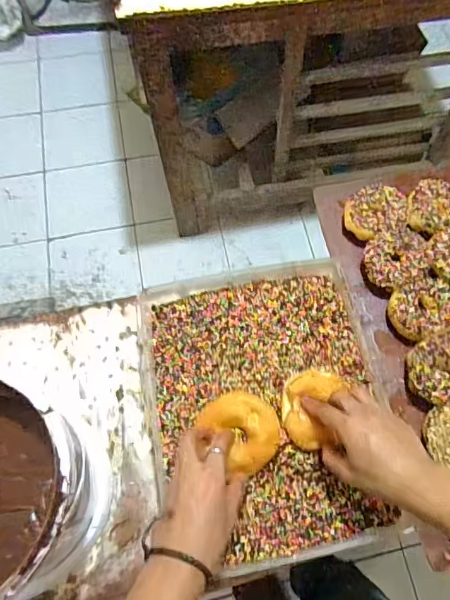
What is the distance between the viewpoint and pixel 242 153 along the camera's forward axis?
1.53 metres

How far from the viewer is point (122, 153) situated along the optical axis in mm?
2010

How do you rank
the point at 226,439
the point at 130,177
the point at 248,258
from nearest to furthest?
the point at 226,439
the point at 248,258
the point at 130,177

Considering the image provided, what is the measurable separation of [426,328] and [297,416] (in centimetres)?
23.1

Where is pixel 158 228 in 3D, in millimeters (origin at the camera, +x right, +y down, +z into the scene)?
(-239, -260, 1717)

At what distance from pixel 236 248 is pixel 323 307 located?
3.460 feet

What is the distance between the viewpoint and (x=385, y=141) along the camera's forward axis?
152.4 cm

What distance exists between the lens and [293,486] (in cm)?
51.9

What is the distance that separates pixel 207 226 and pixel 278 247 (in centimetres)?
26.7

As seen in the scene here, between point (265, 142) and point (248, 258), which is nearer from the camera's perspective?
point (265, 142)

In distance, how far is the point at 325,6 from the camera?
100.9cm

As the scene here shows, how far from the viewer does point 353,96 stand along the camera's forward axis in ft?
4.67

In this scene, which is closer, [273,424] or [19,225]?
[273,424]

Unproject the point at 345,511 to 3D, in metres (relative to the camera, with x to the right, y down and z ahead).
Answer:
(0.140, 0.245, 0.507)

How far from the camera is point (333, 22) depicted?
3.479 ft

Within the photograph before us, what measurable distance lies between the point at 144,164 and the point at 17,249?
0.65 meters

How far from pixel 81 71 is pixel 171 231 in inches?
42.74

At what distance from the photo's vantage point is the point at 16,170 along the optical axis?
1.94m

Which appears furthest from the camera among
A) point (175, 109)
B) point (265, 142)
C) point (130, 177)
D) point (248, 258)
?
point (130, 177)

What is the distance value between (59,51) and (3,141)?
0.60 meters

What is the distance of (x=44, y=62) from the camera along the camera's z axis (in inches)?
89.10

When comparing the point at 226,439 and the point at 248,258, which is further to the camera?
the point at 248,258

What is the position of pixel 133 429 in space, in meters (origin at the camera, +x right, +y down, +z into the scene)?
(-0.119, 0.172, 0.611)
